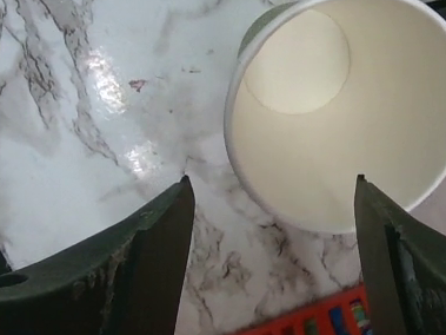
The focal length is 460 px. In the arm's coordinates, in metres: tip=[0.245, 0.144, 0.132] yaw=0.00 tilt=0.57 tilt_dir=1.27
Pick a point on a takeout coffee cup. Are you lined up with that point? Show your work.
Takeout coffee cup: pixel (347, 107)
Spot straight below the gripper: (264, 170)
Error right in the picture ≈ 0.057 m
Error up in the picture ≈ -0.002 m
Picture right, in the arm's axes = (cos(yaw), sin(yaw)) = (cos(0.00), sin(0.00)) = (1.000, 0.000)
Picture up, in the arm's axes = (-sin(yaw), cos(yaw)) = (0.000, 1.000)
Move = error right * picture right + error up * picture up = 0.057 * (1.000, 0.000) + (-0.002) * (0.000, 1.000) = (0.057, -0.002) m
New position = tip + move = (0.245, 0.144) + (0.057, -0.002) = (0.302, 0.142) m
Distance to move = sqrt(0.057^2 + (-0.002)^2) = 0.057 m
Lined up (within 0.02 m)? 0.057 >= 0.02, so no
